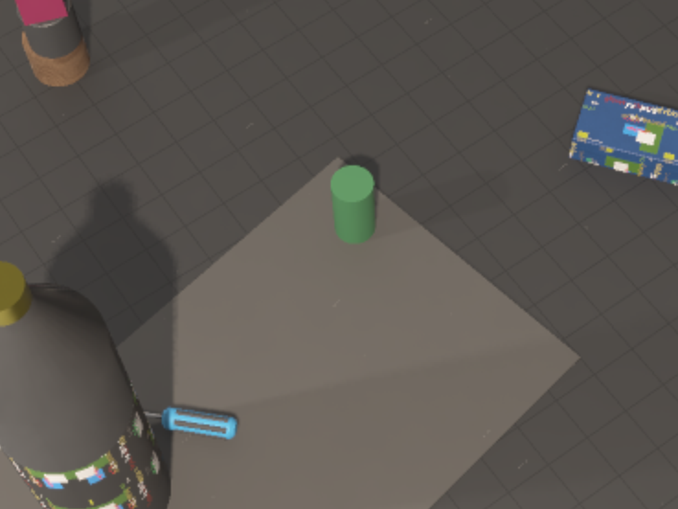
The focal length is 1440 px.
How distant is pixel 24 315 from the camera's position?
75.5 cm

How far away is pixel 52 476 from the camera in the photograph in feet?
2.845

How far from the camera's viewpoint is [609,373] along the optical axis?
1.046 meters

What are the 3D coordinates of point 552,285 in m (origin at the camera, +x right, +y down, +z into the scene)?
(0.161, 0.024, 1.084)

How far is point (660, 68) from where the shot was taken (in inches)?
46.30

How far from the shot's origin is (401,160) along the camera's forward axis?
1144 millimetres

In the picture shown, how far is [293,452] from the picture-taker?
102.5cm

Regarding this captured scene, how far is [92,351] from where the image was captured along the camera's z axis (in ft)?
2.627

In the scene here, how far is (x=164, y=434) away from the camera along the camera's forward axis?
1037mm

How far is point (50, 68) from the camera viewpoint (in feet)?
3.851
